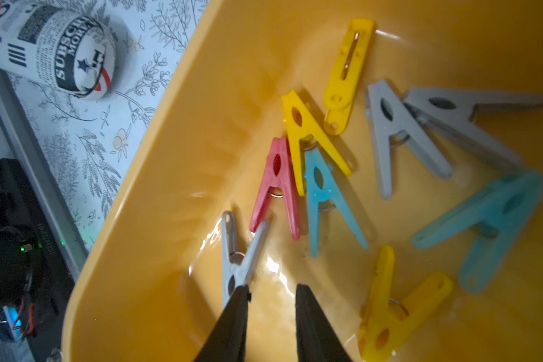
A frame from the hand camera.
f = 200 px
Wiping the photo from its left edge toward its right edge, which gets reached sooner, the grey clothespin at (392,121) or the red clothespin at (277,177)? -> the red clothespin
To slide the grey clothespin at (392,121) toward the centre of the photo, which side of it should I push, right or left? -> right
Suppose someone at the camera is told the teal clothespin at (500,209) is leftward of the red clothespin at (277,177). Were they told the truth? -> no
Calling sorted(objects, key=lambda o: o.y) on pixel coordinates with y pointing down, which is last, the teal clothespin at (500,209) or the grey clothespin at (392,121)? -> the teal clothespin
